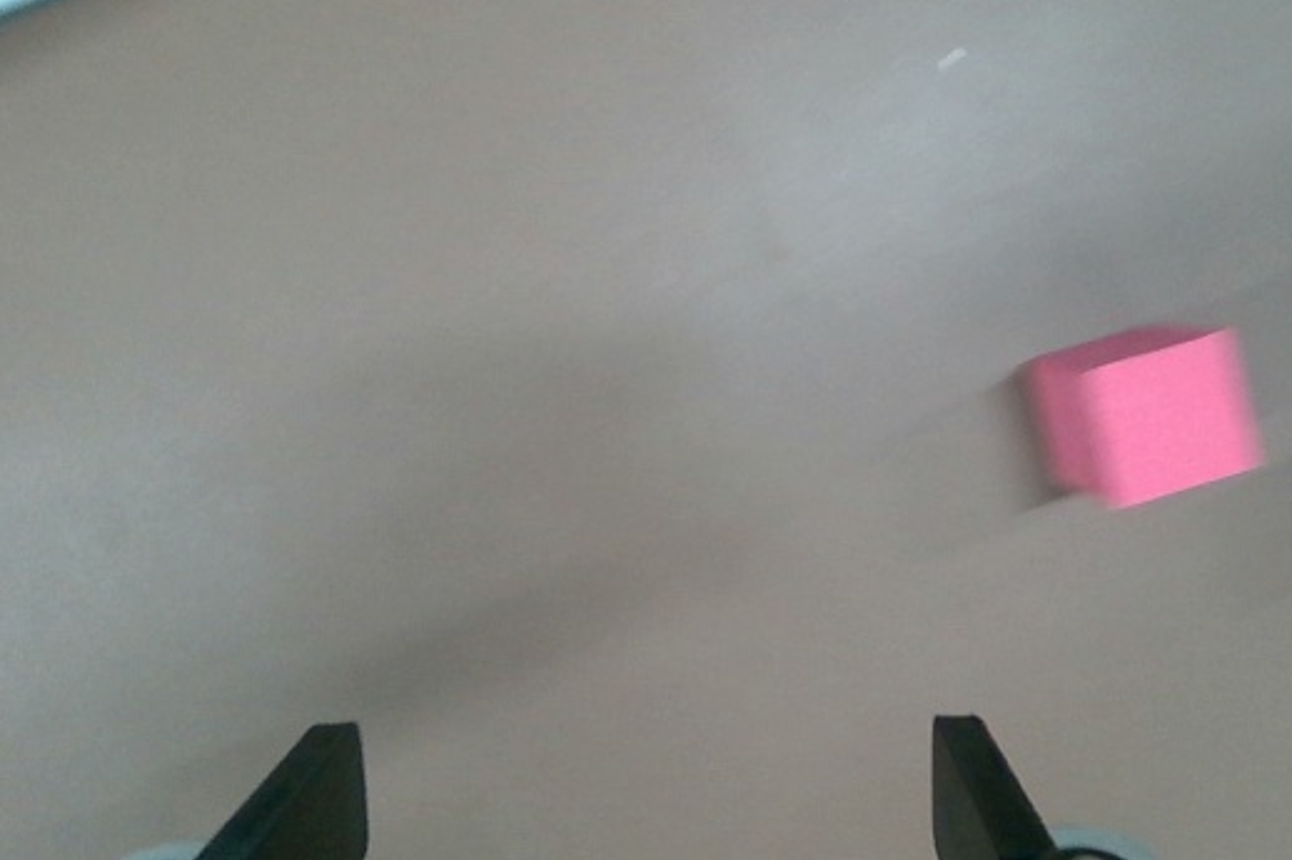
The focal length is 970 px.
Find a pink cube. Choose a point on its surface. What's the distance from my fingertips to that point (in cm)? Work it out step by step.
Where the fingertips would meet: pixel (650, 736), depth ≈ 16.4 cm
Pink cube: pixel (1141, 412), depth ≈ 38.6 cm
Ahead = object depth − fingertip depth = 38.6 − 16.4 = 22.2 cm
Right of the fingertips ≈ 18.2 cm
Down from the fingertips ≈ -4.9 cm
Total distance = √(ahead² + right² + down²) = √(22.2² + 18.2² + (-4.9)²) = 29.1 cm
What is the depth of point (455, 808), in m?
0.445
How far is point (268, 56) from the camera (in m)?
0.412
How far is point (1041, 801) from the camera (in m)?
0.461
